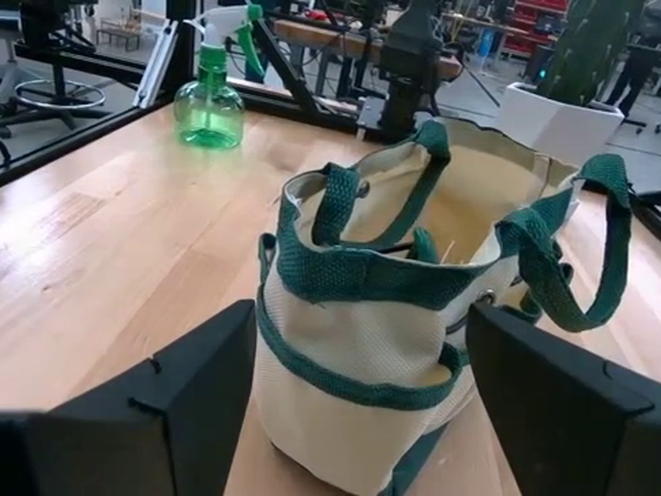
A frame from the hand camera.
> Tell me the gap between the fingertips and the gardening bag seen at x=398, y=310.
0.8 in
